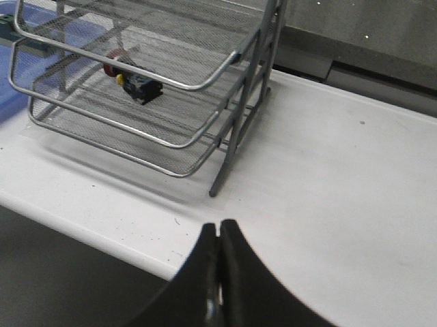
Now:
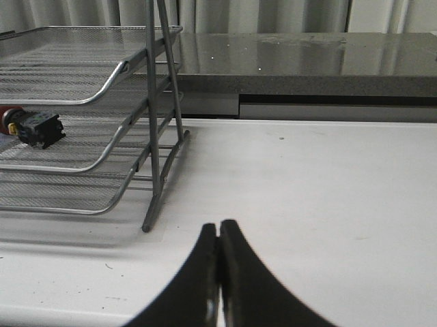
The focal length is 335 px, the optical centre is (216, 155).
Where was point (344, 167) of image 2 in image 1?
[415, 179]
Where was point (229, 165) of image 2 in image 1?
[301, 143]
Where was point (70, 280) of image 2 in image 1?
[146, 225]
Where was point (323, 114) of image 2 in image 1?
[417, 105]
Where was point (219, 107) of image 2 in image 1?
[308, 67]
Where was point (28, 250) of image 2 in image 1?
[115, 184]
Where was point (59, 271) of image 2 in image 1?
[138, 213]
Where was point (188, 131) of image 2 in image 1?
[269, 89]
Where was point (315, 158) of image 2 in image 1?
[390, 159]
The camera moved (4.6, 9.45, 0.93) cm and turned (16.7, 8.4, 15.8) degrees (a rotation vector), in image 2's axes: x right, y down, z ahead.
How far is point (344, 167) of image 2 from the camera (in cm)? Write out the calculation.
Match in image 1: (415, 179)
Lens distortion: small
Corrected for the turn = (415, 179) rotated by (-16.7, -8.4, -15.8) degrees = (372, 227)
Parallax in y = 227 - 167 = 60 px
Pixels from centre = 227 - 155 = 72 px
Depth = (focal length · move down - pixels from centre · move ahead) / parallax = (335 · 9.45 - 72 · 0.93) / 60 = (3165.75 - 66.96) / 60 = 3098.79 / 60 = 51.6 cm
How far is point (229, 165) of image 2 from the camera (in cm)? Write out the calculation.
Match in image 1: (301, 143)
Lens distortion: small
Corrected for the turn = (301, 143) rotated by (-16.7, -8.4, -15.8) degrees = (259, 224)
Parallax in y = 224 - 165 = 59 px
Pixels from centre = 224 - 155 = 69 px
Depth = (focal length · move down - pixels from centre · move ahead) / parallax = (335 · 9.45 - 69 · 0.93) / 59 = (3165.75 - 64.17) / 59 = 3101.58 / 59 = 52.6 cm
